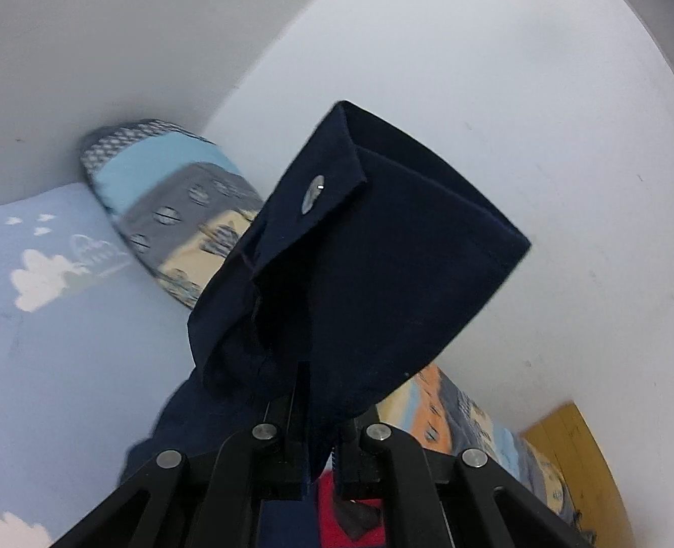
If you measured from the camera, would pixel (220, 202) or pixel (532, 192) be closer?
pixel (220, 202)
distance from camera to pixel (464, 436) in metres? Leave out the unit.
0.705
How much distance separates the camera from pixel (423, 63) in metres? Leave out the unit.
0.822
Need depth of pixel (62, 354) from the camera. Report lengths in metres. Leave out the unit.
0.300
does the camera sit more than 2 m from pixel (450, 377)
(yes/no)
no
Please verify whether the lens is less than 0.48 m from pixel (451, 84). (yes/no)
no
